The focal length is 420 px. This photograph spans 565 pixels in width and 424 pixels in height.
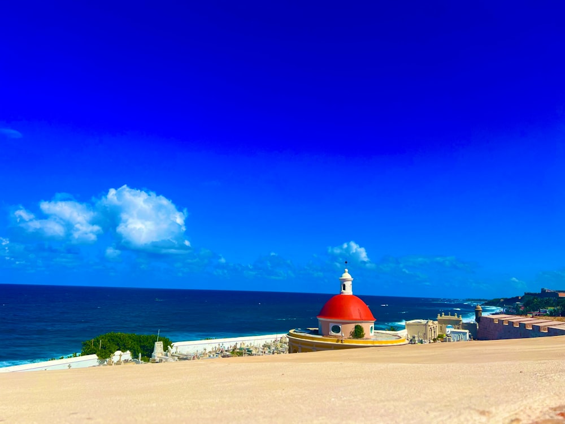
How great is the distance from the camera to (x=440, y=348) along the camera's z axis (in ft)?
43.0

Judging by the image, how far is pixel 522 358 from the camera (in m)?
9.40

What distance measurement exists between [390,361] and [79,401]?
22.2 feet

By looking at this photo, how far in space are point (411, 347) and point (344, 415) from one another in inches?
408

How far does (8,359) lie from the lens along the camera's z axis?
4516 centimetres

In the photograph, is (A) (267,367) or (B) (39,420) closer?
(B) (39,420)

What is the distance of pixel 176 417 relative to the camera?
17.2ft

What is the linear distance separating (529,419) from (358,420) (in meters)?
1.85

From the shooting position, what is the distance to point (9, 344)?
5497 cm

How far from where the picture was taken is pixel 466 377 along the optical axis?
270 inches

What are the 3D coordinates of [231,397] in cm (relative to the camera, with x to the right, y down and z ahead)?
(-75, 276, 620)

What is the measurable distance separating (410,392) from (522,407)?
57.5 inches

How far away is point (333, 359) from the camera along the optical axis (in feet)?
38.1

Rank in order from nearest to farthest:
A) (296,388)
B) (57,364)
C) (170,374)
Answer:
(296,388) < (170,374) < (57,364)

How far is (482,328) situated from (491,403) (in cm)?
2710

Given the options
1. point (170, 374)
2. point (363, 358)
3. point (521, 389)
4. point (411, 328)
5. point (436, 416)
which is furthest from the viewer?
point (411, 328)

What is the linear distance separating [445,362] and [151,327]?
255 ft

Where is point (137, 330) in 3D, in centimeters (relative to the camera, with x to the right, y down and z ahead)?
(-2576, 2096, 7369)

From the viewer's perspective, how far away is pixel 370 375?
7.70 meters

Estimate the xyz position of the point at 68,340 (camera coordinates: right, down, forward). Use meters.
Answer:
(-30.80, 18.46, 59.78)

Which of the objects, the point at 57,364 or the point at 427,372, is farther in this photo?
the point at 57,364

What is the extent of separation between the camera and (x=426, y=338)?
132ft

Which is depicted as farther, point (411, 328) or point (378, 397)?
point (411, 328)
